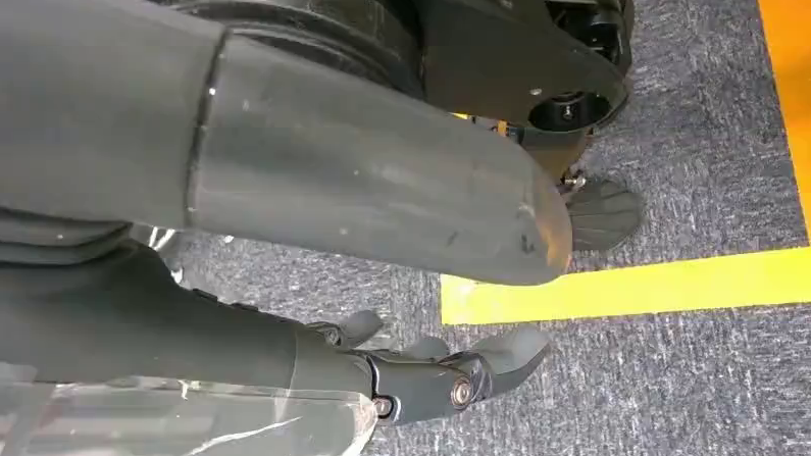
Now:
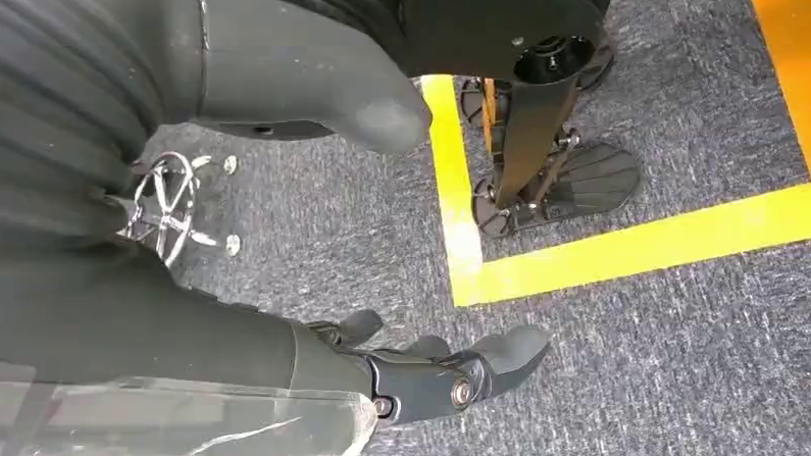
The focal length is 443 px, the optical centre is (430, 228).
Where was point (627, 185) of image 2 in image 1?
[627, 225]
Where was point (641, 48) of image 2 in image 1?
[656, 90]
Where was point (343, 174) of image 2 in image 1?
hidden
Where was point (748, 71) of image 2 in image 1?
[759, 128]
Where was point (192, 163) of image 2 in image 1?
hidden
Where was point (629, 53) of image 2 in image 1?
[644, 94]
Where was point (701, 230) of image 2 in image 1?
[695, 279]
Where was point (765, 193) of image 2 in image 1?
[763, 251]
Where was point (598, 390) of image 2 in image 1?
[574, 426]
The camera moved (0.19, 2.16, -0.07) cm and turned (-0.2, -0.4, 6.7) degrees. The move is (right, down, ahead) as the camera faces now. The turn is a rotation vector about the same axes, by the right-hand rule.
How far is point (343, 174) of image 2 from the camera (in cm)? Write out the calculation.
In image 1: hidden, so can't triangulate
Depth: about 90.3 cm
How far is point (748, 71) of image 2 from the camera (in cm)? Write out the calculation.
In image 1: (759, 128)
Lens distortion: small
Corrected for the turn = (759, 128) rotated by (0.2, 0.4, -6.7) degrees = (750, 88)
Parallax in y = 88 - 71 = 17 px
Pixels from centre = 88 - 228 = -140 px
Depth = (focal length * move down - pixels from centre * move ahead) / parallax = (443 * 2.16 - (-140) * (-0.07)) / 17 = (956.88 - 9.8) / 17 = 947.08 / 17 = 55.7 cm
